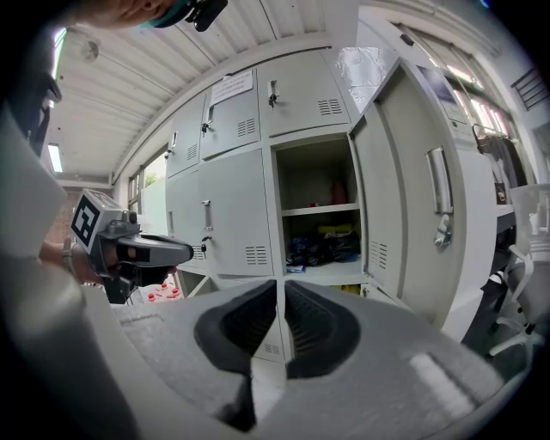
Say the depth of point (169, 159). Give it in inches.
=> ~21.6 inches
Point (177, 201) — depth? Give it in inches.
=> ~20.4 inches
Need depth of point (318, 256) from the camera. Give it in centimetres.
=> ~43.7 centimetres
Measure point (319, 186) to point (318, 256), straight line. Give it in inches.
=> ~17.6 inches
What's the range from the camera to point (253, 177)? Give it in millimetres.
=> ~402 millimetres
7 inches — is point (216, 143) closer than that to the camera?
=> No
